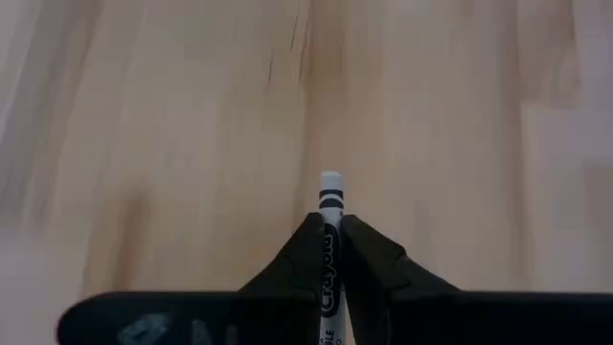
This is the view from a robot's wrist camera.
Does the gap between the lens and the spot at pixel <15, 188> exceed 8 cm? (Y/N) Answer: Y.
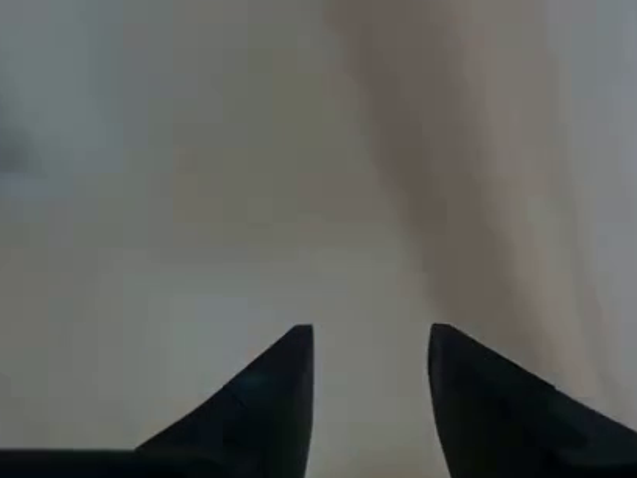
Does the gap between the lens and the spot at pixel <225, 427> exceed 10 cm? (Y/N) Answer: N.
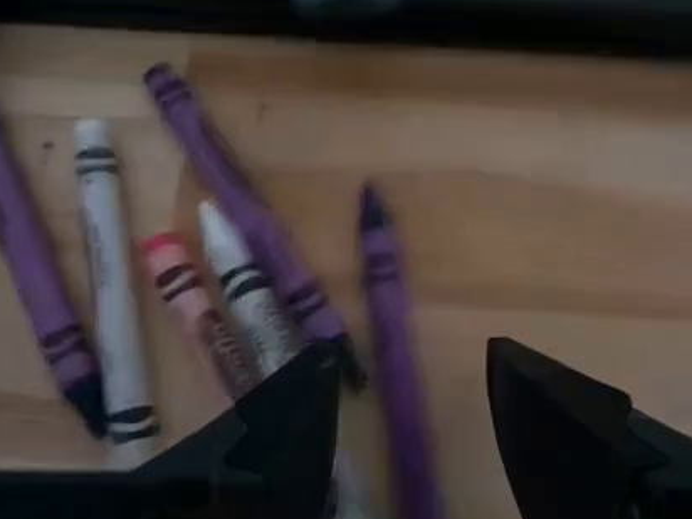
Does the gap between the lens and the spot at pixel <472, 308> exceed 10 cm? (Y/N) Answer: Y.
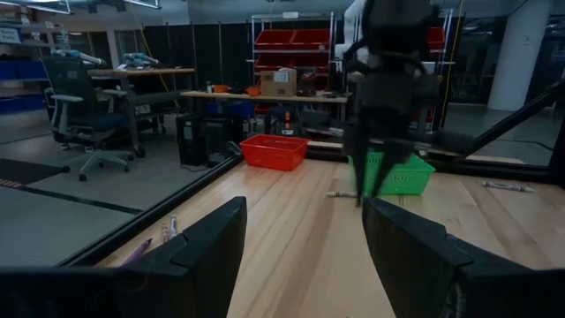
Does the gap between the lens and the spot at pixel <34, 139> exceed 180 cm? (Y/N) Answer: Y.
